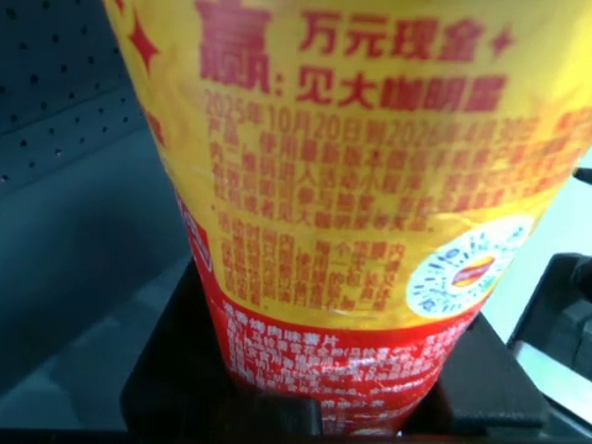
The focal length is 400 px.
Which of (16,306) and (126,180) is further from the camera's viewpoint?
(126,180)

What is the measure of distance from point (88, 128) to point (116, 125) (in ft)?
0.100

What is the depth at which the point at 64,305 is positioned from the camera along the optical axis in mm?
294

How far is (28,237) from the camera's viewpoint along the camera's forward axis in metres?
0.323

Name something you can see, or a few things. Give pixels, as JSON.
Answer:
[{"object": "canister", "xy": [376, 211]}]

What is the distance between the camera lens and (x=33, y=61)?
0.289m

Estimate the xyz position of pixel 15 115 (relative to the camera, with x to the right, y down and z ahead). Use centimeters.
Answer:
(-21.9, -8.3, 30.3)

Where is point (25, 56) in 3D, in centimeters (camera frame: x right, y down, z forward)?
(-19.6, -12.1, 28.3)

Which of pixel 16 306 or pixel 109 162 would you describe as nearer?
pixel 16 306

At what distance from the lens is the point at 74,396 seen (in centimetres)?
23.9

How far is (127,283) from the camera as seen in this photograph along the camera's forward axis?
31.5 centimetres

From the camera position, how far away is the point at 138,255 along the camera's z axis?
33.7cm

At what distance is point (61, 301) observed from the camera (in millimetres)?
296

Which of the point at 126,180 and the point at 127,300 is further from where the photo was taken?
the point at 126,180

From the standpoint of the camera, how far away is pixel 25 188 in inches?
13.58

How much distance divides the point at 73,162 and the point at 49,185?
1.30 inches

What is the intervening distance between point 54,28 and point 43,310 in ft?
0.682

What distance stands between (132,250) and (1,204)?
0.389ft
